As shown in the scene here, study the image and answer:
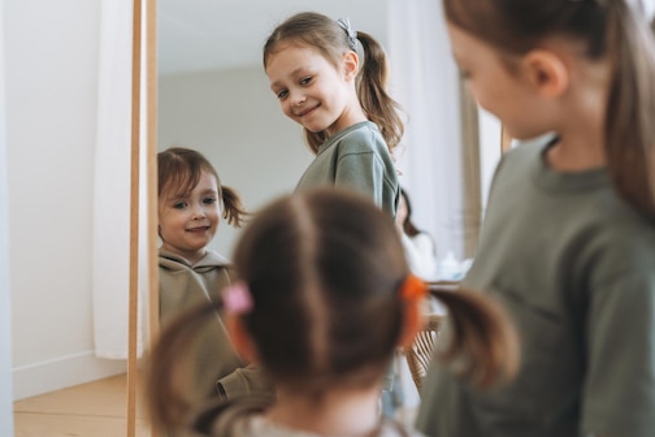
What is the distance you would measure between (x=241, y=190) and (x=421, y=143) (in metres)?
0.47

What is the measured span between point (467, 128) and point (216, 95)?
1.89 feet

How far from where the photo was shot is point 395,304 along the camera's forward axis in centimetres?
66

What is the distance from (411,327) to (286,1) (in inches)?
40.8

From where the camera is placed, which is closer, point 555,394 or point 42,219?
point 555,394

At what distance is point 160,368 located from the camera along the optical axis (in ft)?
2.23

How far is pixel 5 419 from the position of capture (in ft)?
4.82

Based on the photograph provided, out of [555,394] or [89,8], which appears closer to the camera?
[555,394]

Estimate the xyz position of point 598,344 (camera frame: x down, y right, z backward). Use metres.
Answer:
(0.12, 0.25, -0.67)

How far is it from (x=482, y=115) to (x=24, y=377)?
5.80 feet

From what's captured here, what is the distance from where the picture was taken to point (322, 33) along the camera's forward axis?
128 cm

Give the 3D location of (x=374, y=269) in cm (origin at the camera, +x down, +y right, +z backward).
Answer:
(5, 4, -64)

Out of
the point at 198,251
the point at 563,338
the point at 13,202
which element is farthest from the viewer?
the point at 13,202

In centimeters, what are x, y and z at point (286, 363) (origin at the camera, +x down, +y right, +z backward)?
(13, -4, -65)

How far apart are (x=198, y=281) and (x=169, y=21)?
21.6 inches

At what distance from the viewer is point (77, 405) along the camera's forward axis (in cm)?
238

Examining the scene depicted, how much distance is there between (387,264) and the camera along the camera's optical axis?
0.66 m

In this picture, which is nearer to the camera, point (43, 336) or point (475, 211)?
point (475, 211)

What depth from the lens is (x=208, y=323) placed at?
1.37 m

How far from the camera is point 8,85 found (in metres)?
2.39

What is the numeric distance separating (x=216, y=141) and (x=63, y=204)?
1234 mm

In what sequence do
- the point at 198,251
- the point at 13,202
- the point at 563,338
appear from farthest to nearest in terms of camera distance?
the point at 13,202
the point at 198,251
the point at 563,338

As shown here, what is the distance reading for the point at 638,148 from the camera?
0.64 m
